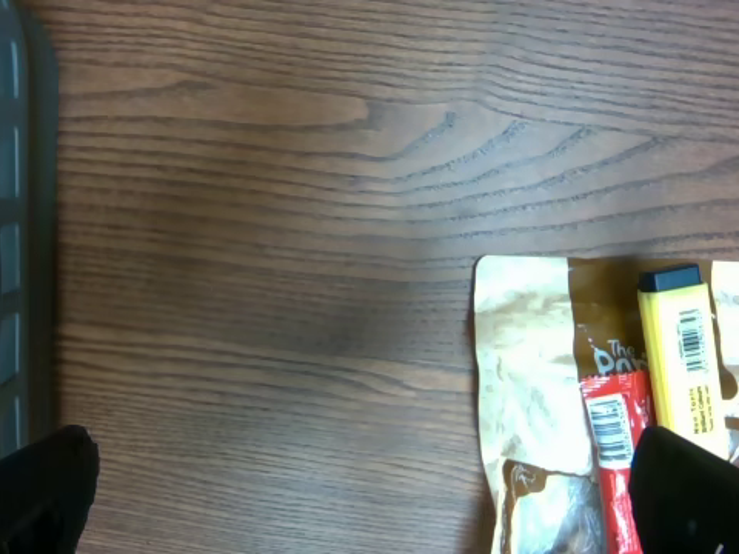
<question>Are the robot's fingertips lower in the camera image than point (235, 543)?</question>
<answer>no</answer>
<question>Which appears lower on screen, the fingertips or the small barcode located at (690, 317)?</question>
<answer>the fingertips</answer>
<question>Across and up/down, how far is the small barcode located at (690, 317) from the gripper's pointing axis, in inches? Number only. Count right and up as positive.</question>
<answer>5.4, -1.2</answer>
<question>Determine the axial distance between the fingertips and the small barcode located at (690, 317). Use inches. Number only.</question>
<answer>4.1</answer>
